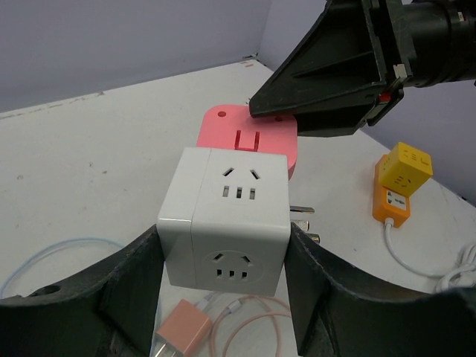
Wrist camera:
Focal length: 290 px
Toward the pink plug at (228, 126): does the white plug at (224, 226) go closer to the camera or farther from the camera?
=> Farther
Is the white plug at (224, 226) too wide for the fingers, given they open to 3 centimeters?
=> Yes
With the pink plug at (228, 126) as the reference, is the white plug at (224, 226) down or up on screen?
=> Down
